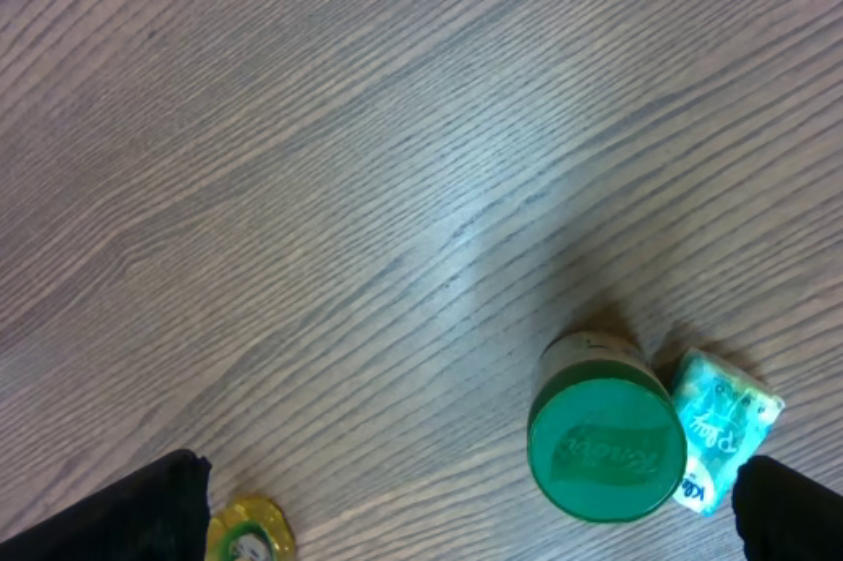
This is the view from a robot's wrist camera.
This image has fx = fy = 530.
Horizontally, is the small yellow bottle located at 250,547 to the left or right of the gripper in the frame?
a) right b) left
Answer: b) left
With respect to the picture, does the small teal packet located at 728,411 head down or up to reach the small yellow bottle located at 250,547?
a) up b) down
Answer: b) down
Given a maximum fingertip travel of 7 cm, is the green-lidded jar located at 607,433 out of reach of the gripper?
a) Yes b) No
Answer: a) Yes
